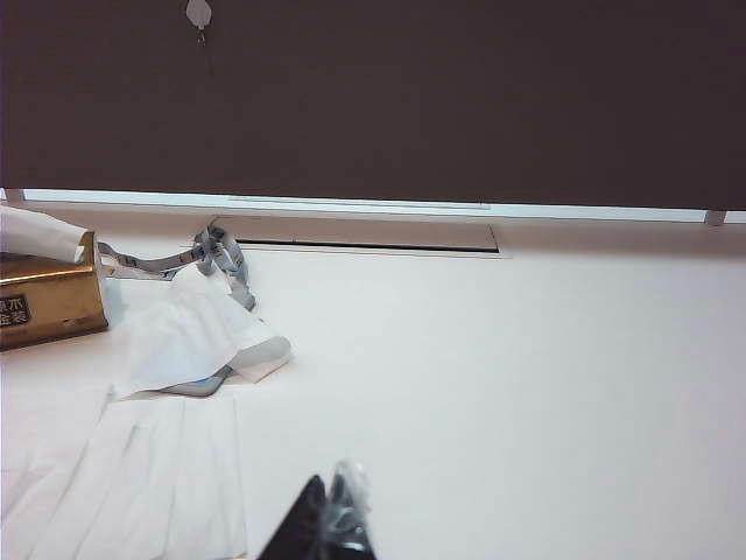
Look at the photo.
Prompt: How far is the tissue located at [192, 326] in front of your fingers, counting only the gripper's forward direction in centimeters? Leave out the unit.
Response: 29.1

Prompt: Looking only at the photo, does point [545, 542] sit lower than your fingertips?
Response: yes

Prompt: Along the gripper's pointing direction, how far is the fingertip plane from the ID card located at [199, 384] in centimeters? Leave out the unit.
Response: 22.7

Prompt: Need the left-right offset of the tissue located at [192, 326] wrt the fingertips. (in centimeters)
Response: 15.3 to the left

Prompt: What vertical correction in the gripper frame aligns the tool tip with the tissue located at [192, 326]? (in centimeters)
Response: 18.3 down

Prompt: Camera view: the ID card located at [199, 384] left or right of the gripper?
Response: left

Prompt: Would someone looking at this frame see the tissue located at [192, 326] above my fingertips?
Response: yes

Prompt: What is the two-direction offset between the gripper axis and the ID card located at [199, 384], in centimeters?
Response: 12.8 to the left / 18.8 down

